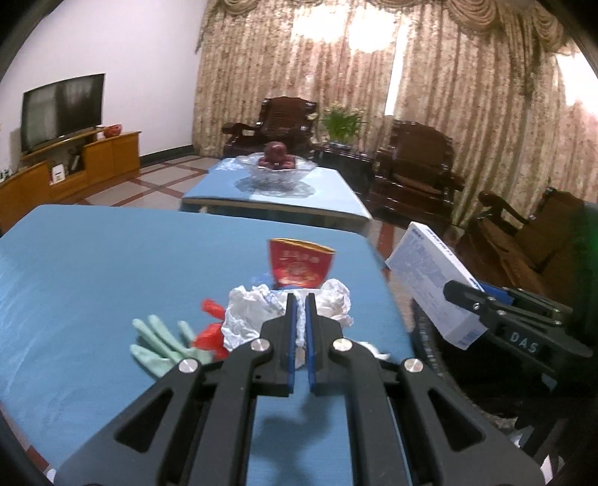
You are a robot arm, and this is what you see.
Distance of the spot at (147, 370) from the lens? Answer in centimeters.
19.3 cm
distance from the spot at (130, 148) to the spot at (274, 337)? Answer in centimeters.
309.4 cm
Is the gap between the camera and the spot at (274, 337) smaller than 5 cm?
no
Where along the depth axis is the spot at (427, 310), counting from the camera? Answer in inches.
7.3 in
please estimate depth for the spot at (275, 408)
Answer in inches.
7.6 in
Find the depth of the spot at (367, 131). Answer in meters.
2.400 m
